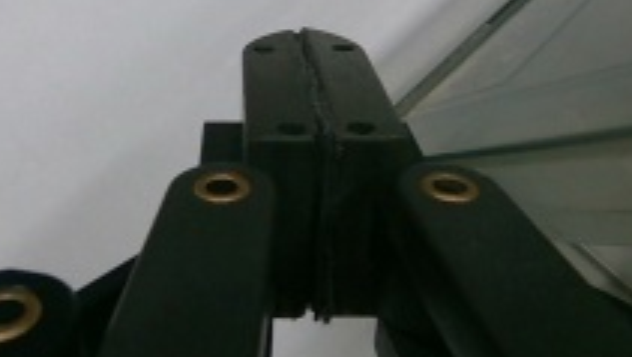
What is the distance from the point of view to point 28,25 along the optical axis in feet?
0.617

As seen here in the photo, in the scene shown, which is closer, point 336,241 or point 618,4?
point 336,241

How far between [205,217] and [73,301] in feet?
0.054

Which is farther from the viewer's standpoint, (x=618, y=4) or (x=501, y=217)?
(x=618, y=4)

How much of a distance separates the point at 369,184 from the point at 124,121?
0.113 meters

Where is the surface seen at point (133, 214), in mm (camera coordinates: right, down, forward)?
(-49, 10, 171)

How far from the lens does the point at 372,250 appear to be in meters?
0.090

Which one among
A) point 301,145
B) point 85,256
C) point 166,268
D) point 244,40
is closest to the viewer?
point 166,268

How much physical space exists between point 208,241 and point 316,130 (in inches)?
1.00

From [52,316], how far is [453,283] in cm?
3.9

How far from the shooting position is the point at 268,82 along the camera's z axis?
0.098 meters

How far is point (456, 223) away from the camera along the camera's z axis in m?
0.075

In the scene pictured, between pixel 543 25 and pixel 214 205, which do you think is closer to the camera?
pixel 214 205

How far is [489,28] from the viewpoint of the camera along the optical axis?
19.8 centimetres

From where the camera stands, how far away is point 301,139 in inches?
3.35

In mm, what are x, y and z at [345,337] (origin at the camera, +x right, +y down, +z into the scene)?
(7, 39, 165)

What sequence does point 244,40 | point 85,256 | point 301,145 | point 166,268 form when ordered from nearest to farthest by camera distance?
point 166,268 < point 301,145 < point 85,256 < point 244,40

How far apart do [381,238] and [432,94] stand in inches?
4.34

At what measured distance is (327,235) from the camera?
0.089 m

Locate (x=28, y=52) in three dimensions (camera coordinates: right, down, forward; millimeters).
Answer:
(-86, -37, 185)

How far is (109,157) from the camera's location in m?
0.176

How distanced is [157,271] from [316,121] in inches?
1.35

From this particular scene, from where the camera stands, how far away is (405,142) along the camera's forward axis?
0.285 ft
